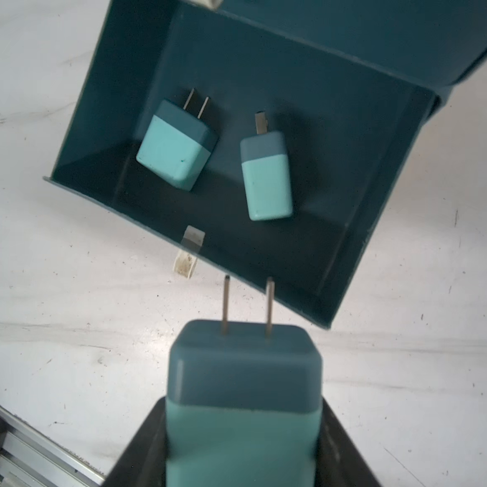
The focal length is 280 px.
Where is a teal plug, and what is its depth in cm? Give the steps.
Position in the image: (244, 408)
Edge pixels: (167, 388), (320, 388)
Apparent size = 320 - 167 = 153 px
Actual size: about 4.0 cm
Distance from the camera = focal length * actual size / apparent size = 280 * 4.0 / 153 = 7.3 cm
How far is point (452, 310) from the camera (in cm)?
24.5
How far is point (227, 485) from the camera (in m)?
0.073
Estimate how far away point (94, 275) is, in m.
0.318
